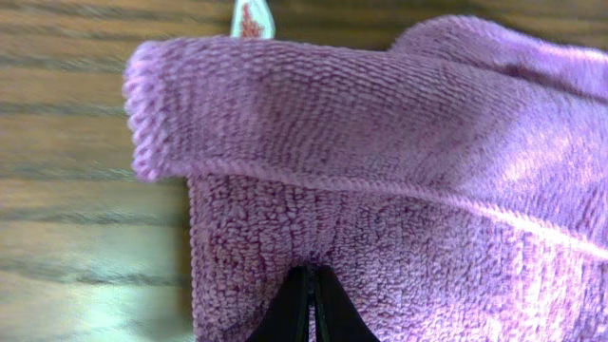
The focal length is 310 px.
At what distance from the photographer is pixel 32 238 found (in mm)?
82

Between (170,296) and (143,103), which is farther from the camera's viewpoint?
(170,296)

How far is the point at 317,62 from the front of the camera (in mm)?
73

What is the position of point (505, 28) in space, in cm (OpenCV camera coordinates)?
(6.8, -4.9, 10.4)

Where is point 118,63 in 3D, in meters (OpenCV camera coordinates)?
(-0.050, -0.029, 0.082)

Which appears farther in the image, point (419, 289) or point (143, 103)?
point (419, 289)

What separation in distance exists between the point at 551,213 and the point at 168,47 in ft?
0.399

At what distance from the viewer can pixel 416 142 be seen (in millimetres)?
86

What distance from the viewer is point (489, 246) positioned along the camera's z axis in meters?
0.097

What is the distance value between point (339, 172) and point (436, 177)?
30mm

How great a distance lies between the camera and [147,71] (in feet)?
0.221

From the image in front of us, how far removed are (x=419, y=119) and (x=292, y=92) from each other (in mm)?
35

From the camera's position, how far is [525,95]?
0.091m

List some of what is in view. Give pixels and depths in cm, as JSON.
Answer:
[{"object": "white tag", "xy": [252, 17], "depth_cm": 8.4}]

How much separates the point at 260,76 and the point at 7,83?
65mm

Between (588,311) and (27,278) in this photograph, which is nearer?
(27,278)

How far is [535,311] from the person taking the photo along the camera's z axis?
102 millimetres

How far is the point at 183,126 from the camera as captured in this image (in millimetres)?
73
